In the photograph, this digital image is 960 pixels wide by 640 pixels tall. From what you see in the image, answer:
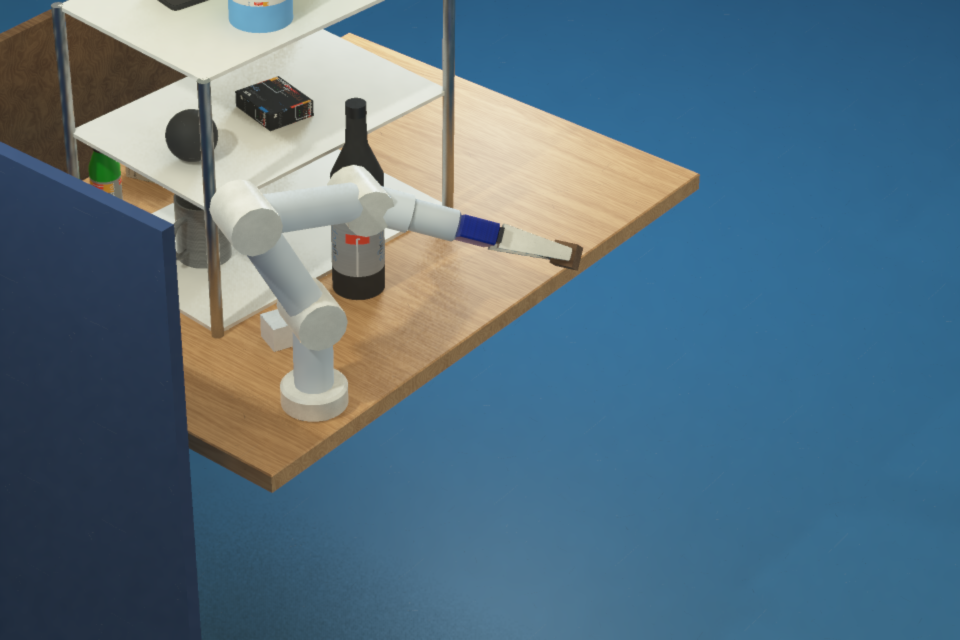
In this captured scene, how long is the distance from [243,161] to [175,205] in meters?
0.158

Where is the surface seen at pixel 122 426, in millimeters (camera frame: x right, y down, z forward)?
(-441, 131, 3108)

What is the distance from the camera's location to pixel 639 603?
4.180 m

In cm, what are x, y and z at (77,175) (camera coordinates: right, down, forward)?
(-57.6, -20.7, 360.4)

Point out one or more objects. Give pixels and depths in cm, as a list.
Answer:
- block (275, 331): 346.6 cm
- ball (186, 135): 345.4 cm

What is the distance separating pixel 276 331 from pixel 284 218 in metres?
0.303

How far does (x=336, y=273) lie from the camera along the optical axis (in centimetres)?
358.5

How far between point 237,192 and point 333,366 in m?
0.313

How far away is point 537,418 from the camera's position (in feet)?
15.081

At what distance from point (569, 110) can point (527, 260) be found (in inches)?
74.07

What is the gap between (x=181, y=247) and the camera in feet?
11.939

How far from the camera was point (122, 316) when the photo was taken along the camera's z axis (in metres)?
3.002

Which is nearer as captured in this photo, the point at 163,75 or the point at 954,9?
the point at 163,75

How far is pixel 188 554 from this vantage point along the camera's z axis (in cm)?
315.7

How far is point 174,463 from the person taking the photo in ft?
10.079

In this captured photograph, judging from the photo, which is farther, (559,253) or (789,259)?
(789,259)

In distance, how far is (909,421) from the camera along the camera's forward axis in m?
4.604

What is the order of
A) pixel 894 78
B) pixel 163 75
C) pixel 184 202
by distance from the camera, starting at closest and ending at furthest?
pixel 184 202 → pixel 163 75 → pixel 894 78
